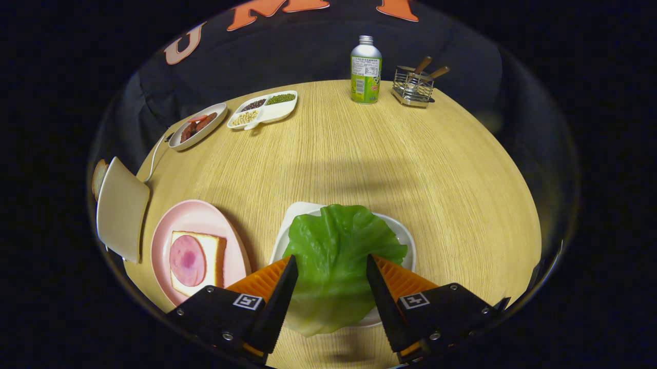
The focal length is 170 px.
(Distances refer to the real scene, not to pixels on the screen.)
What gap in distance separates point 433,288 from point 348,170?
18.7 centimetres

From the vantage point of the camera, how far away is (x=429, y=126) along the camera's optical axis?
271 mm

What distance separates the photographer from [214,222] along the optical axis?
0.569 feet

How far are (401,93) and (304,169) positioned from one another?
12.26 inches

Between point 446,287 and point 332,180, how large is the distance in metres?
0.186

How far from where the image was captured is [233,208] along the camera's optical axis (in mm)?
204

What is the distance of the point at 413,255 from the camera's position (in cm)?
14.0

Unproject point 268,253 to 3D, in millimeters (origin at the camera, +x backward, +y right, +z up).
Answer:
(-168, -74, -81)

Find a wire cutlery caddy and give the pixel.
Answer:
[413,86]

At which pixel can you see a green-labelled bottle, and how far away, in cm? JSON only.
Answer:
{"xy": [366, 71], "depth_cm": 24.0}

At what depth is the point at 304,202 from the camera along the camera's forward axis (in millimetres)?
192

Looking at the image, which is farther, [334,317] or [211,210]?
[211,210]

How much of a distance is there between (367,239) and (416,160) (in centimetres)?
16.2

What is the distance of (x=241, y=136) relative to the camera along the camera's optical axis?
0.287m

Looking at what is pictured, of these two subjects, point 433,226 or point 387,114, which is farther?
point 387,114

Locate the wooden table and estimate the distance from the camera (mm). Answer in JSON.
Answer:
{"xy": [410, 169], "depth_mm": 219}

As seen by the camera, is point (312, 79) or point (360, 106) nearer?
point (360, 106)

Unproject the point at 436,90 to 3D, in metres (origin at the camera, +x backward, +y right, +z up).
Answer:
(-0.389, 0.347, 0.390)

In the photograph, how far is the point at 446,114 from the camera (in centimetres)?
30.0

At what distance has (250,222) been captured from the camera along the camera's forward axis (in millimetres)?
191
